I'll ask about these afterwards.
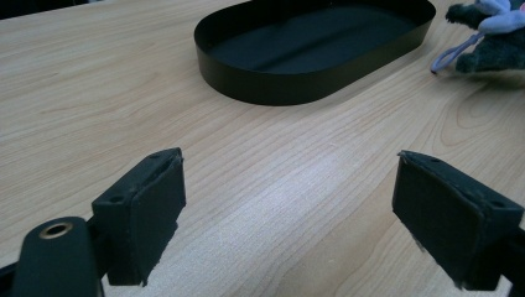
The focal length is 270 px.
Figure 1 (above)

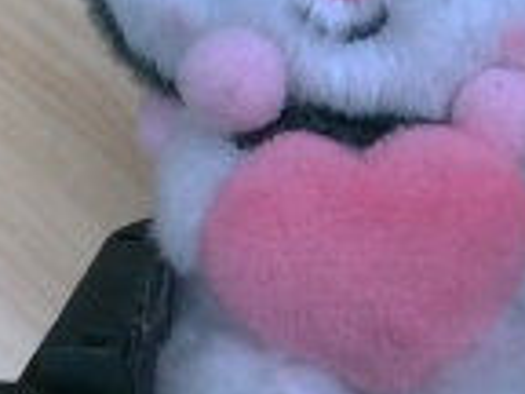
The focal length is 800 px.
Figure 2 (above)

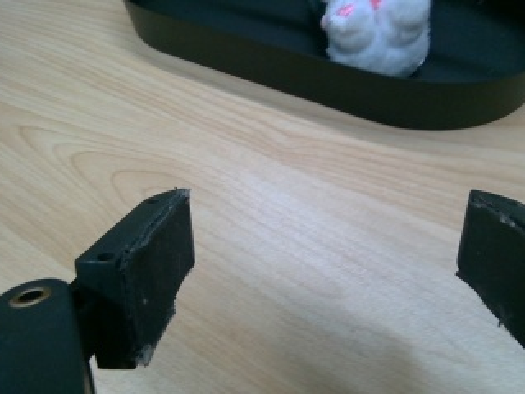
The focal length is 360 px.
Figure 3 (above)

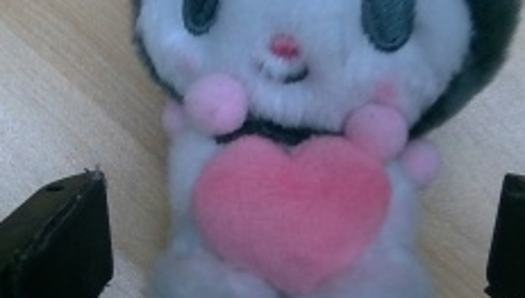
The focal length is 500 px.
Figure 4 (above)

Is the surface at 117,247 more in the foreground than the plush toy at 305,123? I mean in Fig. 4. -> No
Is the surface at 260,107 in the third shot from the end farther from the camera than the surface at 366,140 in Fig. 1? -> No
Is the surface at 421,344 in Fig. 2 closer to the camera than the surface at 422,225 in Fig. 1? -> Yes
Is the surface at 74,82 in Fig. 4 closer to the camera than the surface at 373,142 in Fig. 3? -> Yes
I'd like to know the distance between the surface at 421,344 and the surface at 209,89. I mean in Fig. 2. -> 2.6 cm
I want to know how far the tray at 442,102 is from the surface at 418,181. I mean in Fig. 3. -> 4.0 cm
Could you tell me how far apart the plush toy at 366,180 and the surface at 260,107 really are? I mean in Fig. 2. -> 1.1 cm
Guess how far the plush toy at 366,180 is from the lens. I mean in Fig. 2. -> 6.1 cm
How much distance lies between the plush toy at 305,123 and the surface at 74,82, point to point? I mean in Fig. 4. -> 6.8 cm
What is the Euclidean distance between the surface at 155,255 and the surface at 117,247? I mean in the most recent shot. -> 1.0 cm
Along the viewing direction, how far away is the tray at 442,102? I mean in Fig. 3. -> 16.2 cm
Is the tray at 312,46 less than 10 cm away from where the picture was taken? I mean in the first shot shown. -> No
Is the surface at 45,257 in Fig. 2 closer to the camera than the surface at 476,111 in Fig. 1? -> Yes
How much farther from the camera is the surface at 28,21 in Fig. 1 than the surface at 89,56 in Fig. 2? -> 15.1 cm
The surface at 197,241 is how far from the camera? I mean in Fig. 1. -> 14.5 cm
